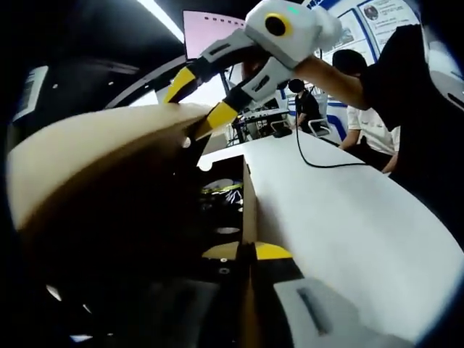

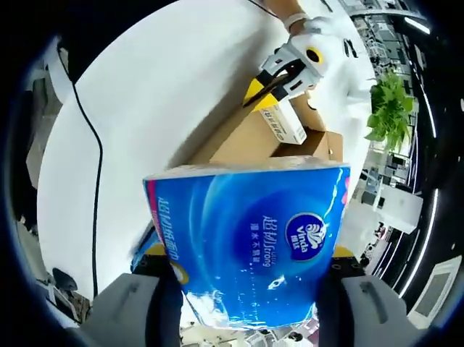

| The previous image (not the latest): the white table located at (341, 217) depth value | 18.6 centimetres |
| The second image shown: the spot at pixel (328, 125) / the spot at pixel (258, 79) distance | 37.6 centimetres |
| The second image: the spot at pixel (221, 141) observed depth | 20.7 centimetres |
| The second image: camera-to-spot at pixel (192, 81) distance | 21.5 centimetres |
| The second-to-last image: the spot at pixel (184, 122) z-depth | 9.6 centimetres |
